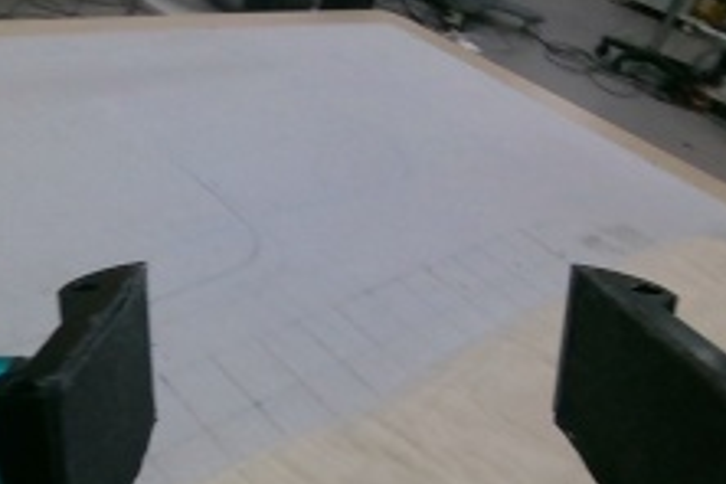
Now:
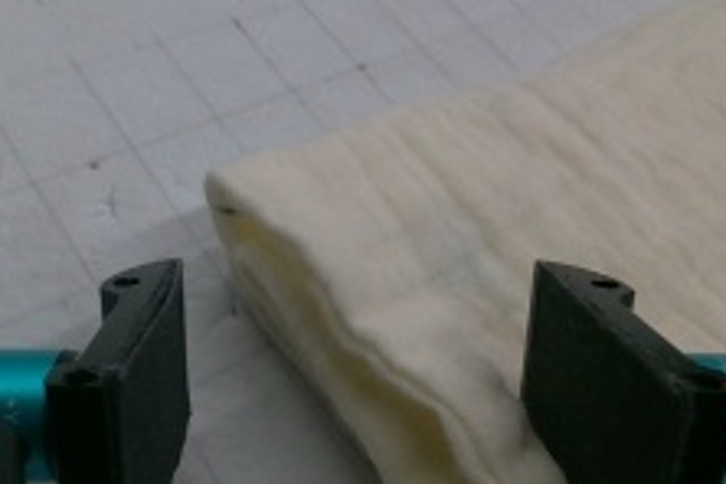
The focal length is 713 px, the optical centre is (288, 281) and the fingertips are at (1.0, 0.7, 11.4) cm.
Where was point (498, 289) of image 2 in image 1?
out of view
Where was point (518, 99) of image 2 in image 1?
[362, 425]
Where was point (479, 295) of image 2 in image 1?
out of view
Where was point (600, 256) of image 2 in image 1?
out of view
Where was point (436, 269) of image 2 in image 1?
out of view
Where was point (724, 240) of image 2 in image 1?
out of view
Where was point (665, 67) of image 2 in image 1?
[464, 389]
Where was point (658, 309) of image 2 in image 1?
out of view
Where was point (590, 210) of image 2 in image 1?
out of view
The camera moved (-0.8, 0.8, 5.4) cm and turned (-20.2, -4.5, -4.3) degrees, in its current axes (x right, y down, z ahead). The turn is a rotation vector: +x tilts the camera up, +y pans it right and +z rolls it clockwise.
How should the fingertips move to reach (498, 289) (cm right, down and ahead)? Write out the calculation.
Match in image 1: out of view, so can't triangulate
Depth ≈ 11.2 cm
Right of the camera = (x − centre x) × depth ÷ focal length = (498 − 288) × 11.2 ÷ 713 = 3.3 cm
Down from the camera = (y − centre y) × depth ÷ focal length = (289 − 281) × 11.2 ÷ 713 = 0.1 cm
Offset = (right, down, depth) − fingertips = (3.3, 0.1, 11.2) − (1.0, 0.7, 11.4) = (2.3, -0.6, -0.2) cm
Between the fingers? maybe
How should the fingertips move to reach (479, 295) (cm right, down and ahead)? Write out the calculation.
Match in image 1: out of view, so can't triangulate
Depth ≈ 10.9 cm
Right of the camera = (x − centre x) × depth ÷ focal length = (479 − 288) × 10.9 ÷ 713 = 2.9 cm
Down from the camera = (y − centre y) × depth ÷ focal length = (295 − 281) × 10.9 ÷ 713 = 0.2 cm
Offset = (right, down, depth) − fingertips = (2.9, 0.2, 10.9) − (1.0, 0.7, 11.4) = (1.9, -0.5, -0.5) cm
Between the fingers? yes
